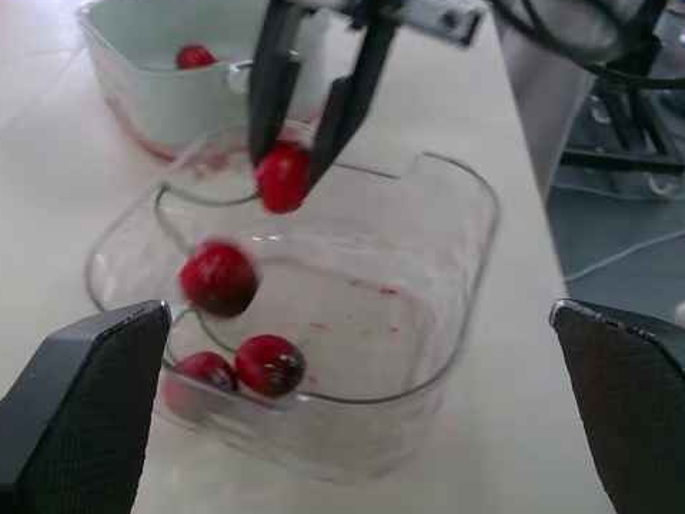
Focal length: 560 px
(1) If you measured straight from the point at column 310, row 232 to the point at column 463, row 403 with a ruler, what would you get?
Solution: approximately 0.132 meters
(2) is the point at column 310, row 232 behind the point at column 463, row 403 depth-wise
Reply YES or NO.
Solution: YES
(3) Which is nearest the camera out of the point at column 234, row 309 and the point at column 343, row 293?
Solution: the point at column 234, row 309
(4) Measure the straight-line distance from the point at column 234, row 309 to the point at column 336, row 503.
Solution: approximately 0.090 meters
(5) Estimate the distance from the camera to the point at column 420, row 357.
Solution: approximately 0.274 meters
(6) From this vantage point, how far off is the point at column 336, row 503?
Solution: approximately 0.219 meters
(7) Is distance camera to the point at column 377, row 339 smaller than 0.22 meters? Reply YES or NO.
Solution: NO
